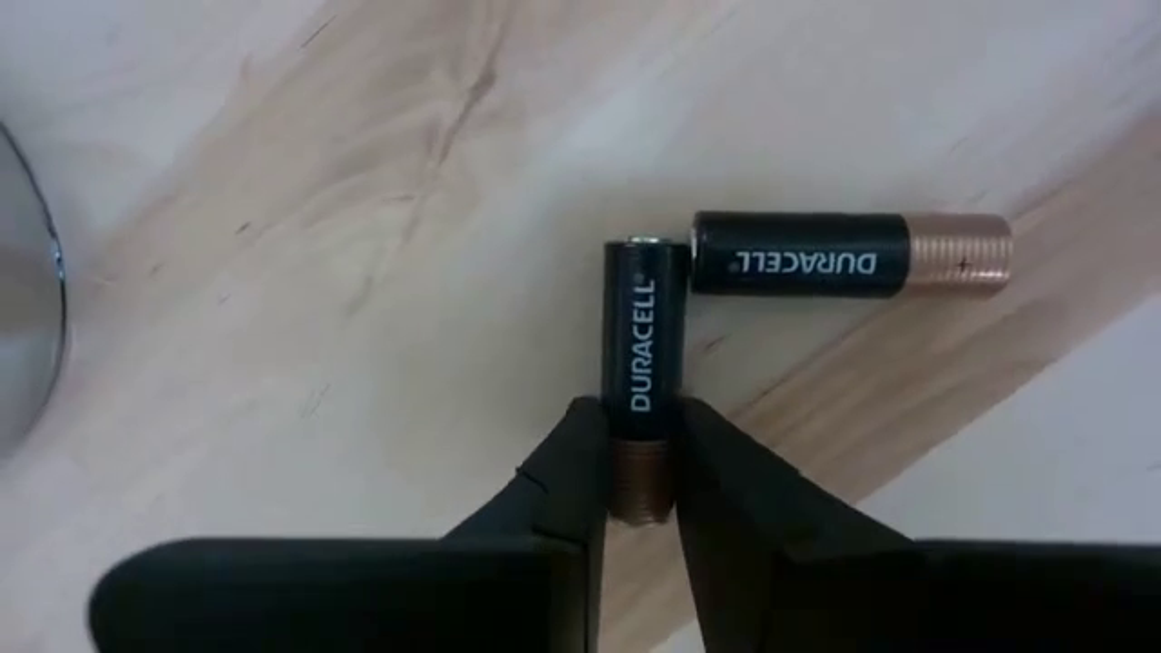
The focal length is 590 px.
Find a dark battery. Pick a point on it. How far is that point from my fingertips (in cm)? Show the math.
Where the fingertips would meet: at (640, 435), depth ~ 11.0 cm
Dark battery: at (837, 254), depth ~ 8.1 cm
Ahead = object depth - fingertip depth = 8.1 - 11.0 = -2.9 cm
Right of the fingertips ~ 2.4 cm
Down from the fingertips ~ -3.0 cm
Straight-line distance = sqrt(ahead**2 + right**2 + down**2) = sqrt((-2.9)**2 + 2.4**2 + (-3.0)**2) = 4.8 cm
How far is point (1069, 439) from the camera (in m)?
0.095
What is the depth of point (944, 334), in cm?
9.2
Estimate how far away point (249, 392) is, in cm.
10.0
